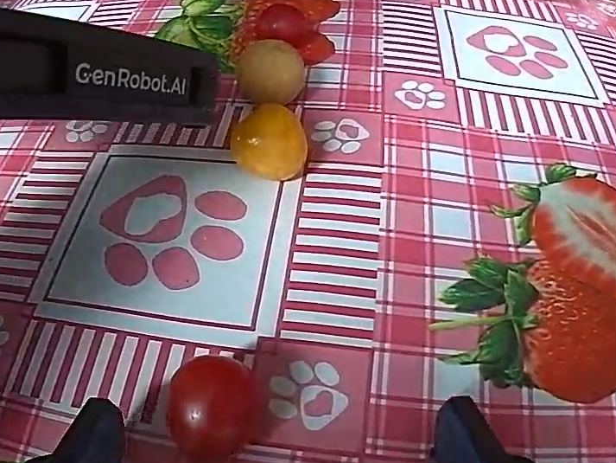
Operator: If y coordinates were measured upward from the bottom edge of the photo, which of the red cherry tomato seen at 211,395 or the yellow cherry tomato seen at 269,145 would have the larger y?
Robot: The yellow cherry tomato
Operator: Suppose one were moved onto the camera's line of sight to the other, both keeping their distances. Which of the tan round fruit seen at 269,63 or the red cherry tomato seen at 211,395 would do the blocking?
Robot: The red cherry tomato
Operator: After turning the picture upside down, would the red cherry tomato seen at 211,395 end up nearer the top edge than the tan round fruit seen at 269,63?
Robot: Yes
Operator: Hit the red cherry tomato seen at 211,395 from its left side, as seen in the image: would it move toward the picture's middle?
Robot: Yes
Operator: Suppose the red cherry tomato seen at 211,395 and the tan round fruit seen at 269,63 were shifted, keeping their distances from the camera, so it looked straight through both. Which would be in front, the red cherry tomato seen at 211,395 or the tan round fruit seen at 269,63?
Robot: The red cherry tomato
